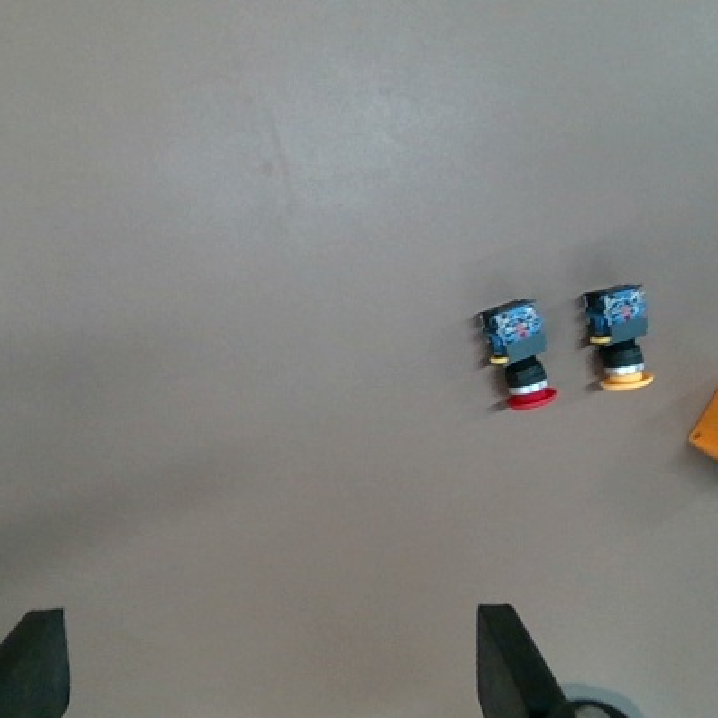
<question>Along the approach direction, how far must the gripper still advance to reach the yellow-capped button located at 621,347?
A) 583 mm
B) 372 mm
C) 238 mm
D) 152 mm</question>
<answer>B) 372 mm</answer>
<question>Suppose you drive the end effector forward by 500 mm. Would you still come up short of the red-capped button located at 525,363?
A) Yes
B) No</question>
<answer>B) No</answer>
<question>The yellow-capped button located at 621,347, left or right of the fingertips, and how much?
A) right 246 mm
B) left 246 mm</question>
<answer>A) right 246 mm</answer>
